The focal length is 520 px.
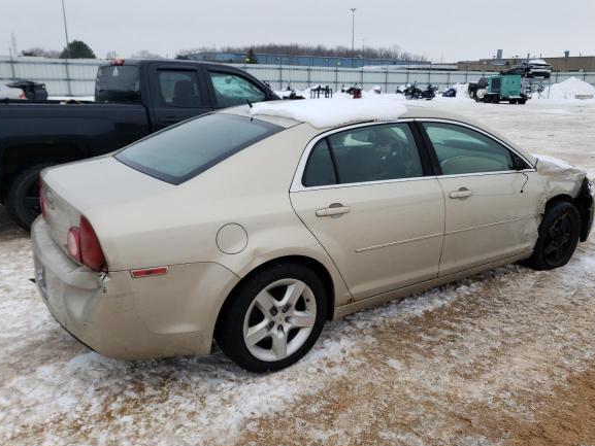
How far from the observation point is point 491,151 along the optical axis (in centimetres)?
416

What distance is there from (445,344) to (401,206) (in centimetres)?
98

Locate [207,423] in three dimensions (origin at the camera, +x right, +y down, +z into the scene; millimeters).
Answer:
(-462, 1037, 2681)

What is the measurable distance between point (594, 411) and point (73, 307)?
9.29 ft

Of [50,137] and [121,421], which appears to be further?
[50,137]

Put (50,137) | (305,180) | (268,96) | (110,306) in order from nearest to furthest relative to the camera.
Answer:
(110,306) < (305,180) < (50,137) < (268,96)

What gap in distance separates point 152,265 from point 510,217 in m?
2.87

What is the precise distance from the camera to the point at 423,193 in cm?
354

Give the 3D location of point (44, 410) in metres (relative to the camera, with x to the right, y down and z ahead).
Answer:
(-1.33, 0.99, 2.76)

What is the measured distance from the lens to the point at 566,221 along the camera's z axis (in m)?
4.72

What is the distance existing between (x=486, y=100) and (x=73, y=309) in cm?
3879

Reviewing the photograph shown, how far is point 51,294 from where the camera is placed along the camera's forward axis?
114 inches

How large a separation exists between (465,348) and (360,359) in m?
0.74

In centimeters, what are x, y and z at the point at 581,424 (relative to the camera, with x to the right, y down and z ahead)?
(149, 106, 270)

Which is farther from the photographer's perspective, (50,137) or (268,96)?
(268,96)

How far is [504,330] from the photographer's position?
369cm

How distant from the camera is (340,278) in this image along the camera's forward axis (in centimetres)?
321

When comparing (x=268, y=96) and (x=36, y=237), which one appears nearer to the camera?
(x=36, y=237)

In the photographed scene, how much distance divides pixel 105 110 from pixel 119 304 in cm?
364

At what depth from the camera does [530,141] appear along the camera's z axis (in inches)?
555

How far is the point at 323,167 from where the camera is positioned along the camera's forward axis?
3206 millimetres

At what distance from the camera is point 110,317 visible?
258 centimetres

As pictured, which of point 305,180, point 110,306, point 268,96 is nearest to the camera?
point 110,306
